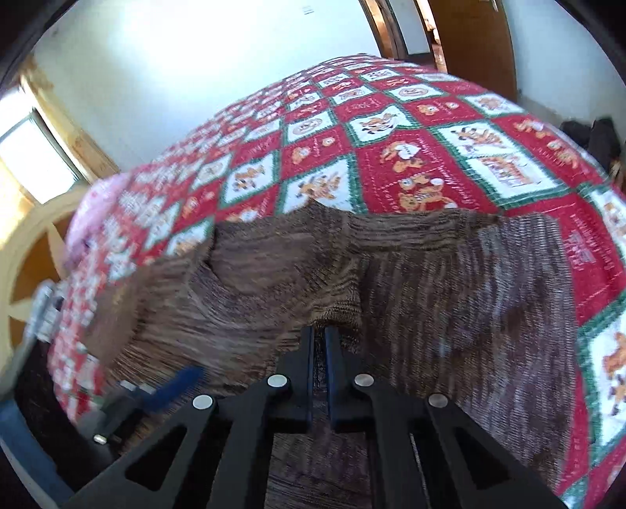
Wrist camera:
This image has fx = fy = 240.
1. For the log: distance between the spot at pixel (298, 112) and the spot at pixel (487, 137)? In meters, please. Use a full sentence.
Going straight from the spot at pixel (298, 112) to the spot at pixel (487, 137) covers 0.366 m.
2. camera distance: the spot at pixel (298, 112) less than the spot at pixel (257, 373)? (Y/N)
N
3. What's the depth to the spot at pixel (487, 137)? In meters, please. Use a full sentence.
The spot at pixel (487, 137) appears at a camera distance of 0.189 m.
4. Is it more than 0.15 m from the camera to the spot at pixel (366, 126)? (Y/N)
Y
5. Identify whichever of the spot at pixel (337, 244) and the spot at pixel (355, 332) lies farther from the camera. Use a full sentence.
Between the spot at pixel (355, 332) and the spot at pixel (337, 244), the one that lies farther from the camera is the spot at pixel (337, 244).
6. Under 0.34 m from the camera, the spot at pixel (445, 175)? (Y/N)
Y
